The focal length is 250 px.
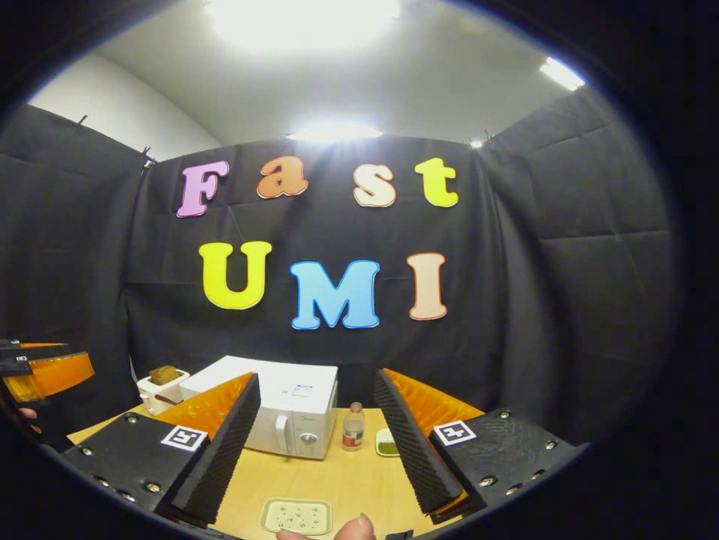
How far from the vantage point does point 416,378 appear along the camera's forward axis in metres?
0.872

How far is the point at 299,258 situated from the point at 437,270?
550mm

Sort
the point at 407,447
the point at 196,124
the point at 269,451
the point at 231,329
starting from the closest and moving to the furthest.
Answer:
the point at 407,447
the point at 269,451
the point at 231,329
the point at 196,124

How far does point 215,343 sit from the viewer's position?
2.731ft

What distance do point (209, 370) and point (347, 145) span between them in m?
1.180

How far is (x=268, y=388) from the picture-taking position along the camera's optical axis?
0.515 metres

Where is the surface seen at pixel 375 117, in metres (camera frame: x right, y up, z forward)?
(0.283, 1.944, 2.199)

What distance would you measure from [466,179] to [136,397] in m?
2.058

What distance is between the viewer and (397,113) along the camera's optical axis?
2.104m

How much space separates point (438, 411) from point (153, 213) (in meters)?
1.373

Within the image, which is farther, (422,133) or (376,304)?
(422,133)

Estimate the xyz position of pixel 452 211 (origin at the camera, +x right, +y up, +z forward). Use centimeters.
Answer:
(42.3, 29.1, 98.1)

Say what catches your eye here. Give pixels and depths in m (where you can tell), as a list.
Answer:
- pale rectangular plate (296,516)
- small bottle (353,428): 0.492 m
- microwave (274,412): 0.429 m

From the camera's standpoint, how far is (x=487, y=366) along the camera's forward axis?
32.50 inches

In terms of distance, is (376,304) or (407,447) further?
(376,304)

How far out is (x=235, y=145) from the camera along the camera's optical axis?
0.950 metres

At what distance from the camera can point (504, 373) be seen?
676mm

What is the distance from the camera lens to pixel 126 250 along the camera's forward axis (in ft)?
2.489
